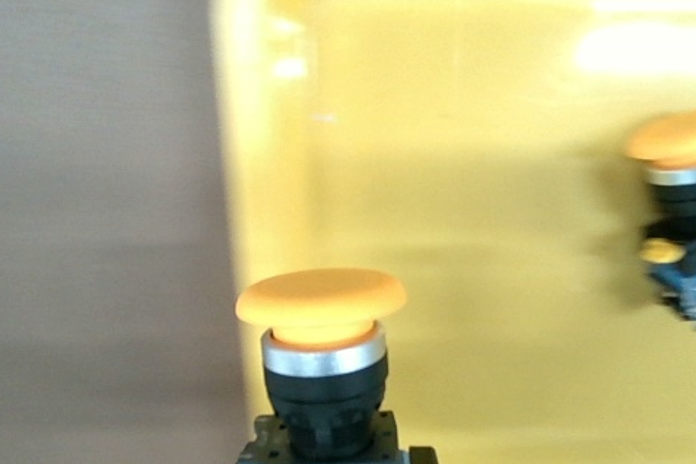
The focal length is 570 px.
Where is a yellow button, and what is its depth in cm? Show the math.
Position in the image: (321, 308)
Edge pixels: (237, 308), (399, 308)
Size in pixels = 399 - 237 = 162 px
Real size: about 3.7 cm
Distance from the camera = focal length * real size / size in pixels = 570 * 3.7 / 162 = 13.0 cm
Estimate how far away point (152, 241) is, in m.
0.221
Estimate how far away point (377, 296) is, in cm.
12.7
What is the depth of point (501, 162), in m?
0.222
